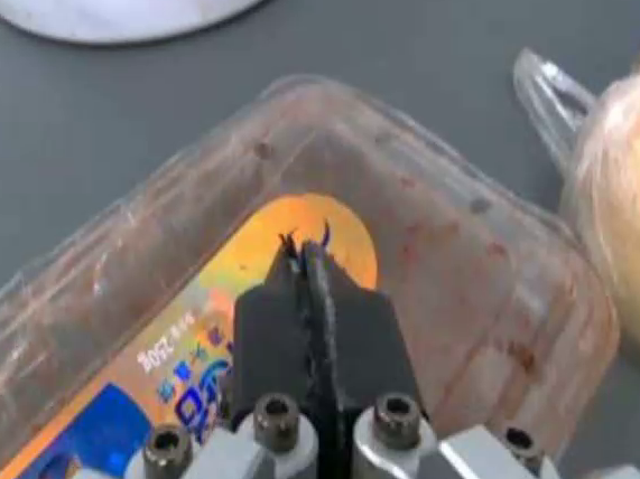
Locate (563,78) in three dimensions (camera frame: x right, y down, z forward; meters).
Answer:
(0.090, -0.045, 0.217)

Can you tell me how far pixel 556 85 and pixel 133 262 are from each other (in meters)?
0.162

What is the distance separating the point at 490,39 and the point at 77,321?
0.182 m

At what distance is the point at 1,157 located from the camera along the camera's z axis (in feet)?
0.631

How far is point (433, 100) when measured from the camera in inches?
8.46

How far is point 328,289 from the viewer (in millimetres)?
126

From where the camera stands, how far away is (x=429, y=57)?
0.755 feet

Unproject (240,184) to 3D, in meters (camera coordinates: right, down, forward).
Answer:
(-0.027, -0.014, 0.183)

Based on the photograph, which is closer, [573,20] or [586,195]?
[586,195]

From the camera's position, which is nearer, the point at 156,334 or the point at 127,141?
the point at 156,334

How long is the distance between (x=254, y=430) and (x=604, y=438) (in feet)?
0.314

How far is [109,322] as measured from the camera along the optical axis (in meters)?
0.153

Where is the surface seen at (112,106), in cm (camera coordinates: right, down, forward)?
(-8.2, -3.9, 20.9)

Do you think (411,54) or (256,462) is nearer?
(256,462)

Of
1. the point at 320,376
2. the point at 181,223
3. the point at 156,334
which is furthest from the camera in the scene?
the point at 181,223

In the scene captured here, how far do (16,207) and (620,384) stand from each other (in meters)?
0.188

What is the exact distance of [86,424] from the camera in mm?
128

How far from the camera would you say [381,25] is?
0.244 metres

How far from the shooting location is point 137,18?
0.764 feet

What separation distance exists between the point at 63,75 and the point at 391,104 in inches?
5.34

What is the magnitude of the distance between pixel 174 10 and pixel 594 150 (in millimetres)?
168

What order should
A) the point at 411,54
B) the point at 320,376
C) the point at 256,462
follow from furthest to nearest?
the point at 411,54
the point at 320,376
the point at 256,462

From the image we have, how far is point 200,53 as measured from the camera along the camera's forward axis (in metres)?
0.230
